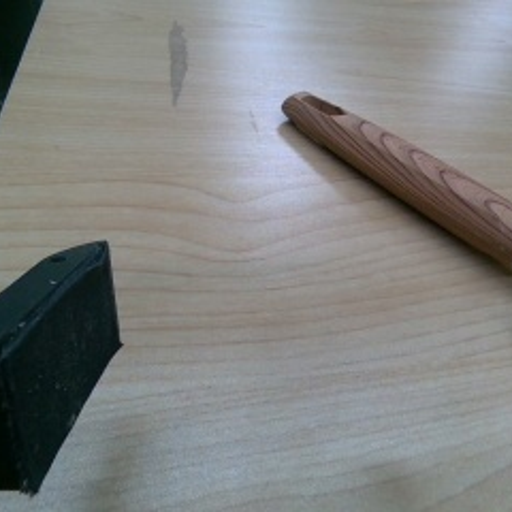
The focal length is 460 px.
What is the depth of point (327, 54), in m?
0.27
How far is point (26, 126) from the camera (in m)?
0.19
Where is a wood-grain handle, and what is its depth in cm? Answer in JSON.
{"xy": [483, 218], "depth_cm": 16.1}
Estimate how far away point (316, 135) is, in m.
0.20
